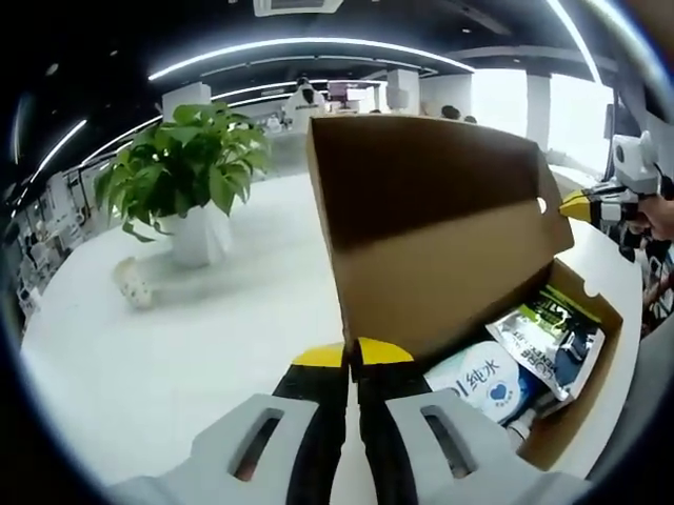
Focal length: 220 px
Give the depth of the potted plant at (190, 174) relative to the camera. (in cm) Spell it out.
Twenty-seven centimetres
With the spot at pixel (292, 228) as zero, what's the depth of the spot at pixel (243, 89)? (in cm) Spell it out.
Four hundred twelve centimetres
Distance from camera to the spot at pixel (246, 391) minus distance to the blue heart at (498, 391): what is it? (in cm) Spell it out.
Seven centimetres
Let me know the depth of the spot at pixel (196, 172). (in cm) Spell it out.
Twenty-seven centimetres
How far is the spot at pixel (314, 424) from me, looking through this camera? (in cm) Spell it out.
Five centimetres
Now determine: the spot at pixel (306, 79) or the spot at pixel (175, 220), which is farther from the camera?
The spot at pixel (306, 79)
